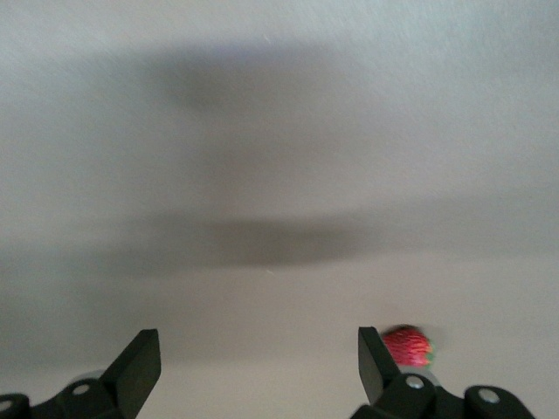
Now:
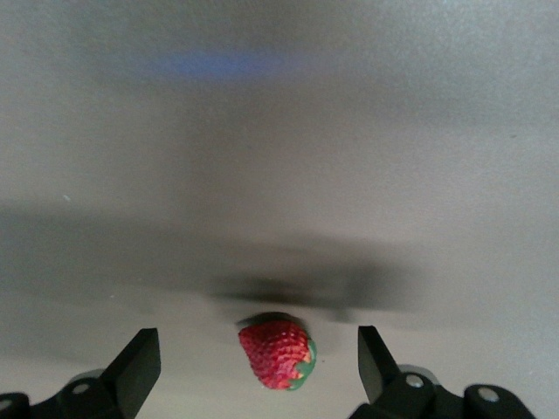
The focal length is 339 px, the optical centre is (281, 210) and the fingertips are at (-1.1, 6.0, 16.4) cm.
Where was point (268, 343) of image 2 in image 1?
[402, 343]
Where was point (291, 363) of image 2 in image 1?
[420, 354]
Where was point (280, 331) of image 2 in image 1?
[408, 335]
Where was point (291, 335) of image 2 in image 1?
[415, 337]
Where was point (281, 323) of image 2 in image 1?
[406, 330]
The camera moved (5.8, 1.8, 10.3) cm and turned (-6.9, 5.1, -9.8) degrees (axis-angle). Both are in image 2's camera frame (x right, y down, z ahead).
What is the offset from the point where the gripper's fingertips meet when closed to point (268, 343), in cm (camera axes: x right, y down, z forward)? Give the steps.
Match in image 1: (402, 343)
Lens distortion: small
Corrected for the turn = (402, 343) rotated by (6.9, -5.1, 9.8) degrees = (346, 310)
Disparity in x = 346 - 268 = 78 px
Pixels from centre = 346 - 281 = 65 px
Depth = (focal length × move right - pixels from centre × move ahead) / disparity = (339 × 5.8 - 65 × 10.3) / 78 = (1966.2 - 669.5) / 78 = 1296.7 / 78 = 16.6 cm
Right of the camera = (x - centre x) × depth / focal length = (268 - 281) × 16.6 / 339 = -0.6 cm
Down from the camera = (y - centre y) × depth / focal length = (343 - 210) × 16.6 / 339 = 6.5 cm
From the fingertips = (right, down, depth) - fingertips = (-0.6, 6.5, 16.6) - (-1.1, 6.0, 16.4) = (0.5, 0.5, 0.2) cm
If I closed now, would that point be between the fingertips? yes
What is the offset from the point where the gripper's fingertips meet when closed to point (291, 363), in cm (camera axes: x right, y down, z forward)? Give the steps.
Match in image 1: (420, 354)
Lens distortion: small
Corrected for the turn = (420, 354) rotated by (6.9, -5.1, 9.8) degrees = (360, 322)
Disparity in x = 360 - 291 = 69 px
Pixels from centre = 360 - 281 = 79 px
Depth = (focal length × move right - pixels from centre × move ahead) / disparity = (339 × 5.8 - 79 × 10.3) / 69 = (1966.2 - 813.7) / 69 = 1152.5 / 69 = 16.7 cm
Right of the camera = (x - centre x) × depth / focal length = (291 - 281) × 16.7 / 339 = 0.5 cm
Down from the camera = (y - centre y) × depth / focal length = (363 - 210) × 16.7 / 339 = 7.5 cm
From the fingertips = (right, down, depth) - fingertips = (0.5, 7.5, 16.7) - (-1.1, 6.0, 16.4) = (1.6, 1.5, 0.3) cm
If I closed now, would that point be between the fingertips? maybe
